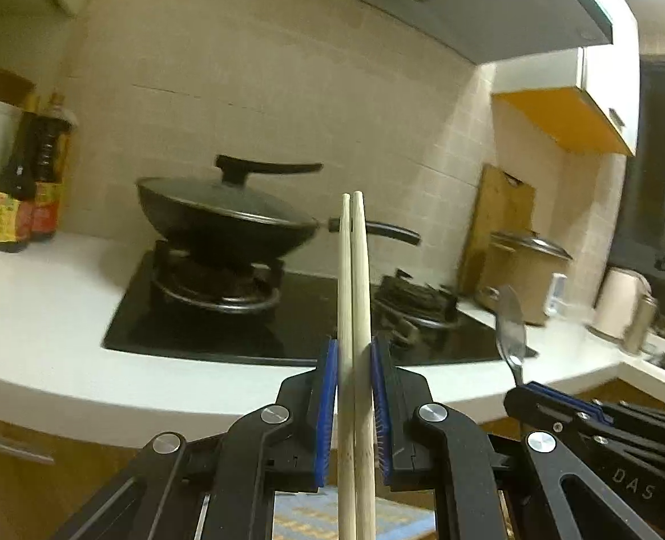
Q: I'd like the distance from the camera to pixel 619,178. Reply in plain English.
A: As far as I can tell, pixel 619,178 is 115.0 centimetres from the camera.
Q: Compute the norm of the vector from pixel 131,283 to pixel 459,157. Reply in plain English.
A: The actual distance between pixel 131,283 and pixel 459,157 is close to 97.7 centimetres.
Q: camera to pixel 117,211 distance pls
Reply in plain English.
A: Pixel 117,211 is at a depth of 70.4 centimetres.
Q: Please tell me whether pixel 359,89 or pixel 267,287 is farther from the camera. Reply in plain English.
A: Of pixel 359,89 and pixel 267,287, the more remote from the camera is pixel 359,89.
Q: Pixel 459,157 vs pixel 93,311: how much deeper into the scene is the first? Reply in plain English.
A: The difference in camera distance, pixel 459,157 minus pixel 93,311, is 65.8 centimetres.
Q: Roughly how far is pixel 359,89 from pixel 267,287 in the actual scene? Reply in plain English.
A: Taking depth into account, pixel 359,89 and pixel 267,287 are 59.3 centimetres apart.
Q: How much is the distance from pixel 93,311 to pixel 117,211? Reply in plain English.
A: Pixel 93,311 and pixel 117,211 are 43.6 centimetres apart.
